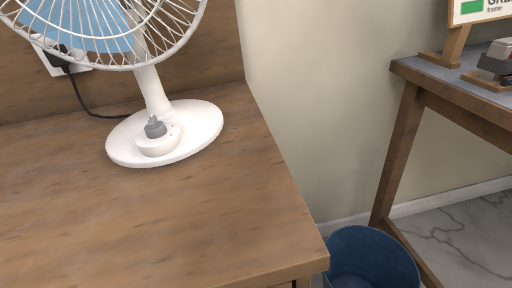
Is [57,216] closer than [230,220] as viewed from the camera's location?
No

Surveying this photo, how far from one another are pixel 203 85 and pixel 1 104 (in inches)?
17.30

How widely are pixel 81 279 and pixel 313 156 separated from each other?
2.346ft

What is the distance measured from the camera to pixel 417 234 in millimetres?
1093

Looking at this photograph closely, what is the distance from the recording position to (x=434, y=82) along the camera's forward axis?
55.5cm

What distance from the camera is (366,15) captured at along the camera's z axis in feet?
2.00

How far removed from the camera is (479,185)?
1158 millimetres

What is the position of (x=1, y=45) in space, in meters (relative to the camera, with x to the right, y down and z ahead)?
(-0.499, -0.193, 0.477)

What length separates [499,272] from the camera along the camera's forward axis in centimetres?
93.4

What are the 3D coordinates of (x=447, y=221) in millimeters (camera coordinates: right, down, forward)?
(887, 359, 1126)

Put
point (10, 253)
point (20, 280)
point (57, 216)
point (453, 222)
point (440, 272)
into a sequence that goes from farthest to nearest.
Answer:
point (453, 222) > point (440, 272) > point (57, 216) > point (10, 253) > point (20, 280)

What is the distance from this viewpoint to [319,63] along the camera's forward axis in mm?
655

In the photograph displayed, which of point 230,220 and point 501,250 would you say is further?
point 501,250

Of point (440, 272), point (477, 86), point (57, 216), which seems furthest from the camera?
point (440, 272)

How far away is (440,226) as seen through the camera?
1.11 m

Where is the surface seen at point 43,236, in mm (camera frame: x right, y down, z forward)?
(-254, 110, 290)

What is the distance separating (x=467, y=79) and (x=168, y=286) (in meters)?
0.66

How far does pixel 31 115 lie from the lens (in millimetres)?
561

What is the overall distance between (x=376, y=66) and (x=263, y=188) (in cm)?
58.1

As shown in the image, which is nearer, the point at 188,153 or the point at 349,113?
the point at 188,153

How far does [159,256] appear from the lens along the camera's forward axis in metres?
0.25

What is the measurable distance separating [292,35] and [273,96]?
0.16m

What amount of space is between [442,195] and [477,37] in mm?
735
